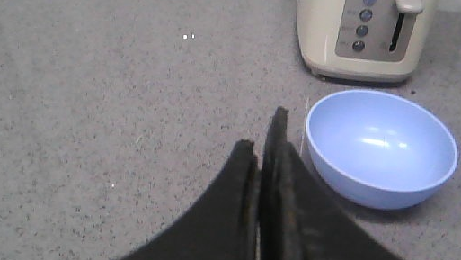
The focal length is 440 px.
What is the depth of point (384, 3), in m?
0.486
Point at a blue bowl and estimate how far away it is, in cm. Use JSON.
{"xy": [382, 147], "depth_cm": 44.6}
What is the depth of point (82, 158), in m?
0.421
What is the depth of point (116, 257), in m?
0.348
